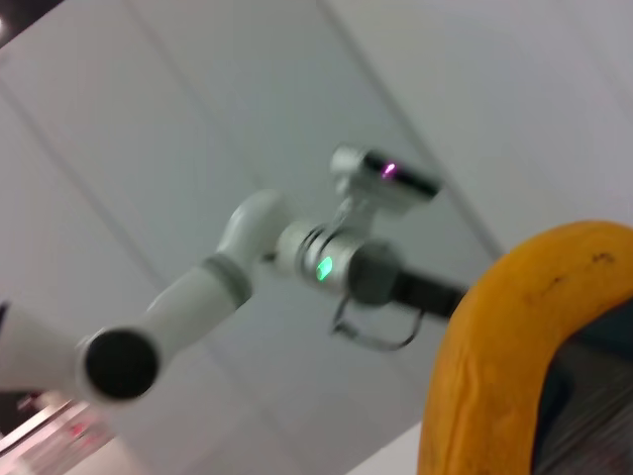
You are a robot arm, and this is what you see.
The camera is separated from the spot at column 92, row 383 by 53 centimeters.
The camera is separated from the spot at column 236, row 391 by 149 centimeters.
The camera is separated from the spot at column 484, row 252 by 143 centimeters.
The camera is separated from the spot at column 167, row 20 by 134 centimeters.
The camera is separated from the spot at column 59, row 79 by 135 centimeters.
The camera is separated from the spot at column 514, row 149 by 100 centimeters.
From the lens, the spot at column 324, row 220 is about 141 centimeters away.
Going straight from the spot at column 324, row 220 to the spot at column 236, row 391 covers 47 centimeters.
